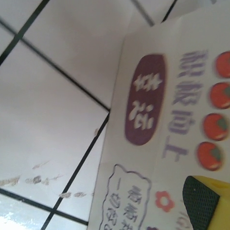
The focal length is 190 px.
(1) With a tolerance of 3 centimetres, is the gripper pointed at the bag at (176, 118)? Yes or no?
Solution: no
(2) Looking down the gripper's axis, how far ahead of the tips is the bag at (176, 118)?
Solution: Roughly 1.6 inches.
